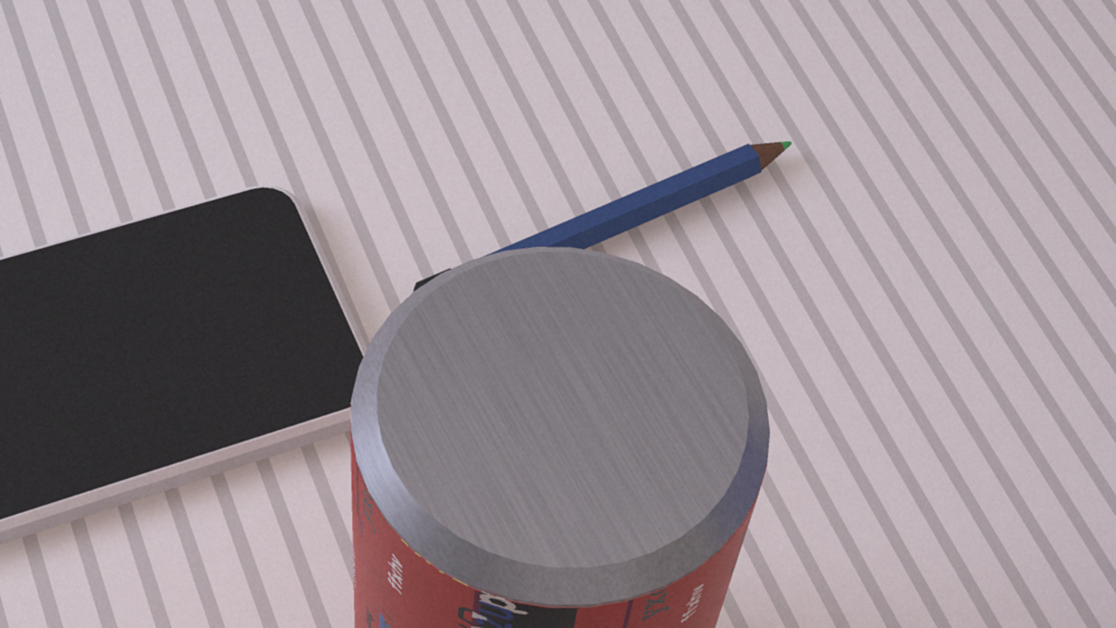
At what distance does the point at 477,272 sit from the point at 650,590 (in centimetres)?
6.1

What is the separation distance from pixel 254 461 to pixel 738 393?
15.8 centimetres

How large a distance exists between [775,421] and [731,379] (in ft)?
0.473

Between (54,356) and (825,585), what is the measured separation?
0.179m

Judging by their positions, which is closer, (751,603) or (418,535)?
(418,535)

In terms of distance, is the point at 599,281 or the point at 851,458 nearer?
the point at 599,281

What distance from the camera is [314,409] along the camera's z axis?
428mm

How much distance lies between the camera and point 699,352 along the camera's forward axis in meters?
0.307

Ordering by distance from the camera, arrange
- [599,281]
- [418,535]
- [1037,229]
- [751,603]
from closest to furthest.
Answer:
1. [418,535]
2. [599,281]
3. [751,603]
4. [1037,229]

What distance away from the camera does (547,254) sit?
0.316 metres

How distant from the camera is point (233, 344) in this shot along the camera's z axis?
1.432 ft

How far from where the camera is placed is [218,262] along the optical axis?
1.474 ft

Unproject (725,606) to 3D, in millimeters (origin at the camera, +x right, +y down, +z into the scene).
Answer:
(36, 63, 417)

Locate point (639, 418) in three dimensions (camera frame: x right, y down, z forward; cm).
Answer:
(1.3, 1.6, 29.9)

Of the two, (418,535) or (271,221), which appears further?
(271,221)

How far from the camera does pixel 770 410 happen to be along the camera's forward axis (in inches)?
17.61

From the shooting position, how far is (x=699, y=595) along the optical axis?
30.1 cm

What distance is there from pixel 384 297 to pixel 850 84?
0.141 meters

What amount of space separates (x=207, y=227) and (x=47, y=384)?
55mm

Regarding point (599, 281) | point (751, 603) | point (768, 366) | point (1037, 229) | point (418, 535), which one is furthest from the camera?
point (1037, 229)

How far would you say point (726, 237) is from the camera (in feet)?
1.560

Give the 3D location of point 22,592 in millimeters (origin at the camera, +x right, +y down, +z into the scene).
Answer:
(-113, 59, 407)

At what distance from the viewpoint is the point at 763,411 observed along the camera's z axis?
1.001 feet
